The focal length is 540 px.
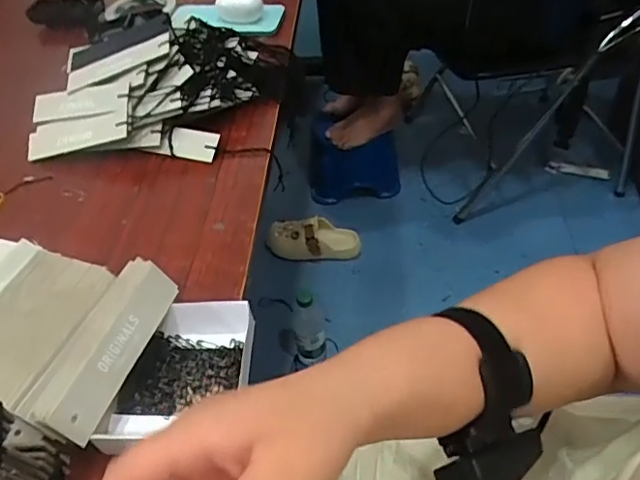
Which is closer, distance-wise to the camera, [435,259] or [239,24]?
[239,24]

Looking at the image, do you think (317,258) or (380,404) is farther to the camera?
(317,258)

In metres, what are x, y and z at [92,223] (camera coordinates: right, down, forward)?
(-0.225, -0.017, 0.531)

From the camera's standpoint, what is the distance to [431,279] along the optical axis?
1369 mm

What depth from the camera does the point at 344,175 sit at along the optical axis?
1540mm

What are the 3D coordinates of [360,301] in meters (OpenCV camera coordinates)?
(0.101, 0.153, 1.346)

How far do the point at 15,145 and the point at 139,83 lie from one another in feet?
0.544

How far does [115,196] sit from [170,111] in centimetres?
10.7

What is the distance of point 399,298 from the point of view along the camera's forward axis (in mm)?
1345

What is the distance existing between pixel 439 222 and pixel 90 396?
1.242m

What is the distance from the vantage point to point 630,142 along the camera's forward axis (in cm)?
137.4

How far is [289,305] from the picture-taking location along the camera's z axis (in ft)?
4.491

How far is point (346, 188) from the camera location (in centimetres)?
156.6

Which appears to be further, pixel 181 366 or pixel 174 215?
pixel 174 215

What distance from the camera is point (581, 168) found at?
1.509 m

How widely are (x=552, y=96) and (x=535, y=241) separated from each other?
0.353 meters

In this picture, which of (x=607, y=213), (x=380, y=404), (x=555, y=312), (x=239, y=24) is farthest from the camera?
(x=607, y=213)

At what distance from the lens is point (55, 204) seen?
55.1 centimetres

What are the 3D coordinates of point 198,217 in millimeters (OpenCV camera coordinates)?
(-117, -22, 519)

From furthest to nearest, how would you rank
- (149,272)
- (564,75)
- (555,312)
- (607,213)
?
(607,213) → (564,75) → (149,272) → (555,312)

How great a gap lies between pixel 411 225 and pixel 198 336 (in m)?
1.120

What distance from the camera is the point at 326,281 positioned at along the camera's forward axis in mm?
1366

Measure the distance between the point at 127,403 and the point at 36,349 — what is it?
74 mm
